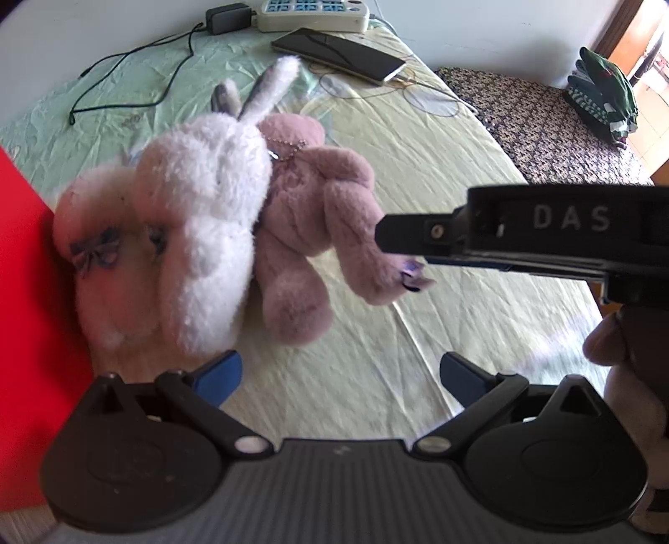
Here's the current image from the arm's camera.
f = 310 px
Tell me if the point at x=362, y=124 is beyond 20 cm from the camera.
yep
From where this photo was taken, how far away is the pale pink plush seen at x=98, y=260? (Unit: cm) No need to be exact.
Estimated at 14 cm.
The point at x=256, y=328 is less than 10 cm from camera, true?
nope
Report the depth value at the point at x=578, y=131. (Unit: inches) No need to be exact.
That's 23 in.
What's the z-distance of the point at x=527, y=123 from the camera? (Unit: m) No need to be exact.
That's 0.54 m.
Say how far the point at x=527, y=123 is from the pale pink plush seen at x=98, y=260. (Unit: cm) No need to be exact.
Best guess: 75 cm.
